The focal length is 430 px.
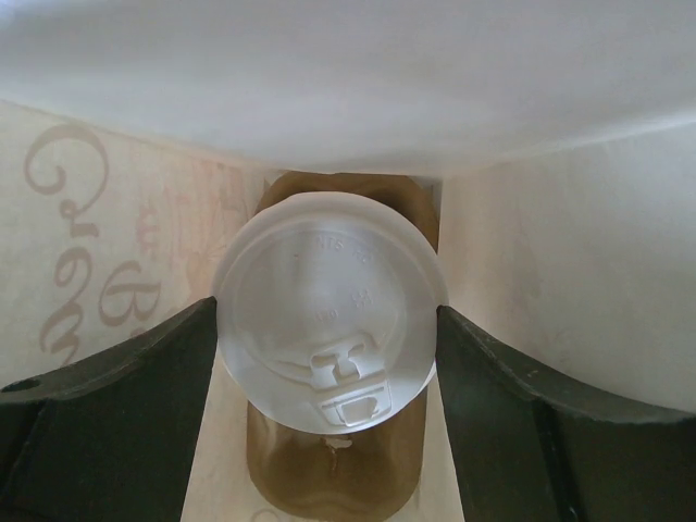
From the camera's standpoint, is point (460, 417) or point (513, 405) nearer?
point (513, 405)

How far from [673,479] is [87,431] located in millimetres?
83

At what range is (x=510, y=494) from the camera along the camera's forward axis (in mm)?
81

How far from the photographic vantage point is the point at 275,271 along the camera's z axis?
0.141m

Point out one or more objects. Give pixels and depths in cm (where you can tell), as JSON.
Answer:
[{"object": "white paper bag", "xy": [566, 250]}, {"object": "brown floor panel", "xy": [333, 495]}, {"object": "paper takeout cup", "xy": [326, 294], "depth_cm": 14.3}]

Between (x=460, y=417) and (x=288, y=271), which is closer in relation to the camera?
(x=460, y=417)

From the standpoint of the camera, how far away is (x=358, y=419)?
15.0 centimetres

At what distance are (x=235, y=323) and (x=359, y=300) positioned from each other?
43 millimetres

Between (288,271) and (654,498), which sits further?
(288,271)

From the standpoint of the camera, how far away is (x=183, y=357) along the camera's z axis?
0.112 meters

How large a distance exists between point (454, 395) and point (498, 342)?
2.4cm

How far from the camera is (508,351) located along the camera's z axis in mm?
101

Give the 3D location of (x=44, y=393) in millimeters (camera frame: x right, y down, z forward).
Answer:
(-51, 22, 71)

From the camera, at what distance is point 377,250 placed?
0.137 m

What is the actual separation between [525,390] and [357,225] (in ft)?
0.242

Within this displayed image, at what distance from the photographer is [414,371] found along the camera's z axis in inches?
5.75

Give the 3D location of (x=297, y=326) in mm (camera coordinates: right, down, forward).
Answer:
(-17, 22, 146)

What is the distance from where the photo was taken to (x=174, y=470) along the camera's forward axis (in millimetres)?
107
